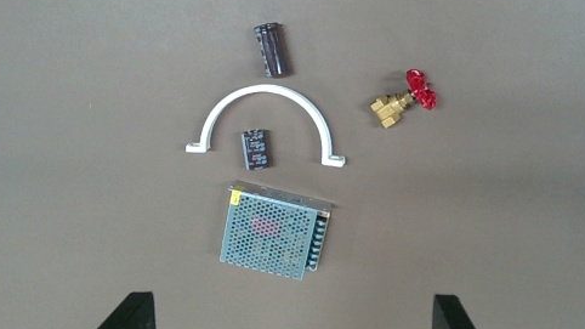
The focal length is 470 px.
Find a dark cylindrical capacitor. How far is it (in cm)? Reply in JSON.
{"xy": [268, 33], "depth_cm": 55.3}
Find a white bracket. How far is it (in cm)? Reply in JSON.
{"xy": [331, 160], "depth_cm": 57.8}
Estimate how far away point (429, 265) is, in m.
0.622
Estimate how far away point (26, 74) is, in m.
0.606
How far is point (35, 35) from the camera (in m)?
0.595
